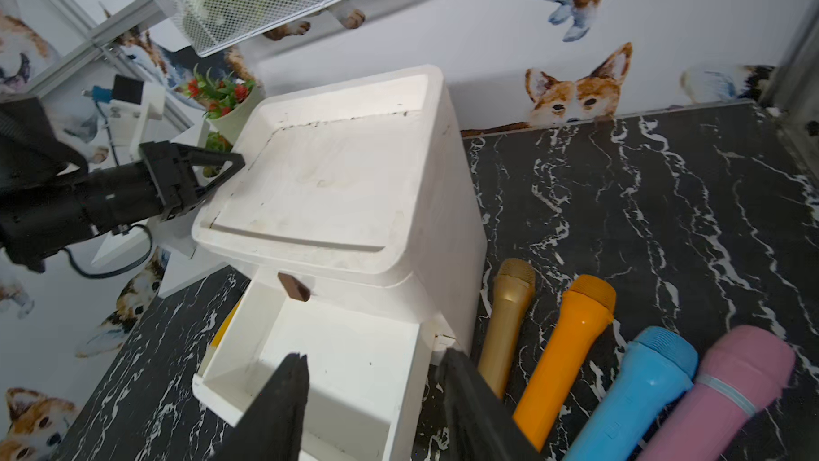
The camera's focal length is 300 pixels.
In the approach direction, what's the distance between the fingertips and the beige microphone? approximately 23.1cm
How much do the fingers need to go left or right to get in line with the beige microphone? 16.6cm to the right
